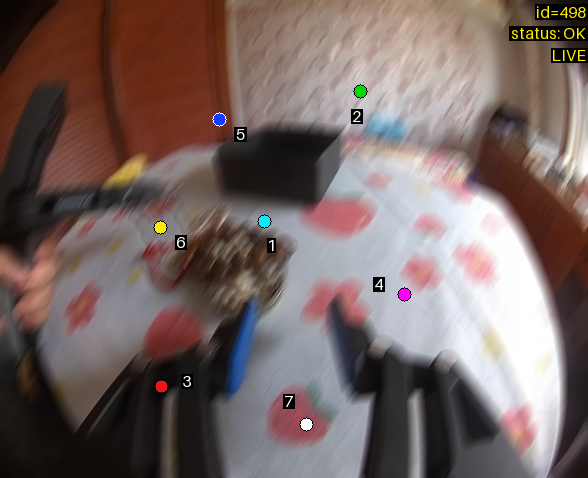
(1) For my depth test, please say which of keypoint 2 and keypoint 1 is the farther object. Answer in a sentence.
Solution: I think keypoint 2.
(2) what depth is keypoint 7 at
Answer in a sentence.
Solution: I'd say 94 mm.
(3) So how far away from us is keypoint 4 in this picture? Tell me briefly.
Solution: About 153 mm from the camera.
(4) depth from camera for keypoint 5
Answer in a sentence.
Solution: I'd say 1196 mm.
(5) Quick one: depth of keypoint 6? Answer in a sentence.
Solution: I'd estimate 229 mm.
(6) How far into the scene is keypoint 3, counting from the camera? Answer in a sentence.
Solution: The camera is 61 mm from keypoint 3.
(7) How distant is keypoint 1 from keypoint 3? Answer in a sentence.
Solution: It's about 183 mm.
